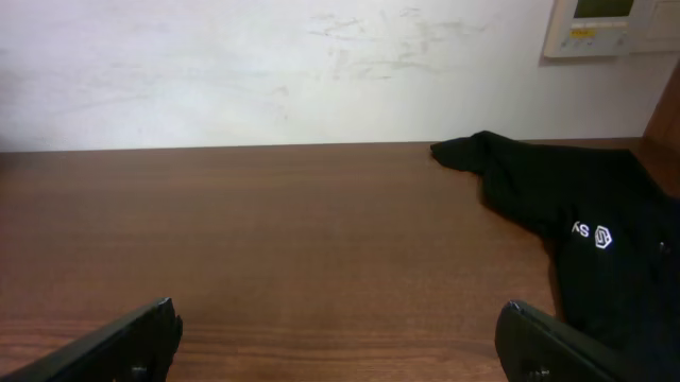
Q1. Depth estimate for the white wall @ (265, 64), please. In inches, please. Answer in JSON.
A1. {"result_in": 21.8}

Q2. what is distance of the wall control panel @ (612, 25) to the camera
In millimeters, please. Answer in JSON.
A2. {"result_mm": 515}

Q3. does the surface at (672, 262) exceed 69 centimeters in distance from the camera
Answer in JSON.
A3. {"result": false}

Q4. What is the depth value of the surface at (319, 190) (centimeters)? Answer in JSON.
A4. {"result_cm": 48.0}

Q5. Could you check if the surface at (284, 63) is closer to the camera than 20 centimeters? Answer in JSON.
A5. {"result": false}

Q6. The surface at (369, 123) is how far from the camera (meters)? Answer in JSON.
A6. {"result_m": 0.604}

